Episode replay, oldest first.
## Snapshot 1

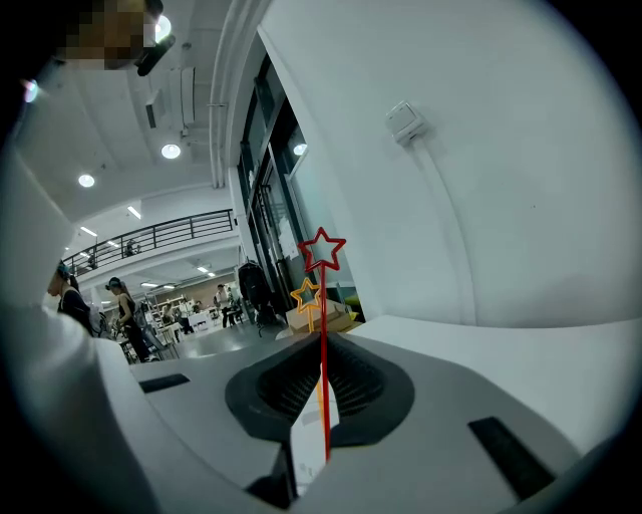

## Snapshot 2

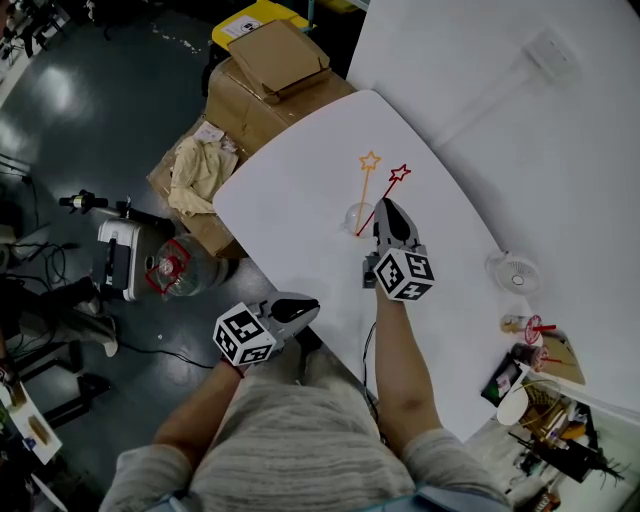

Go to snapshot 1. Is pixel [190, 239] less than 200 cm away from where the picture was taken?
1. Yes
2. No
2

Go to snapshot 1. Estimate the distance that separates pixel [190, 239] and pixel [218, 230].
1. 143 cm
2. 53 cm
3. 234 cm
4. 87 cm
4

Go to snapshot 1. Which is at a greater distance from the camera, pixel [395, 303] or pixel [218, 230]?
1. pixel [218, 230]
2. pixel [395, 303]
1

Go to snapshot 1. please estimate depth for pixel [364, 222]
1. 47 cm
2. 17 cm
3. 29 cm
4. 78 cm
1

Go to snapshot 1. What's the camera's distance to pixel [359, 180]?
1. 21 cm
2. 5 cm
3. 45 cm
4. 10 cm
3

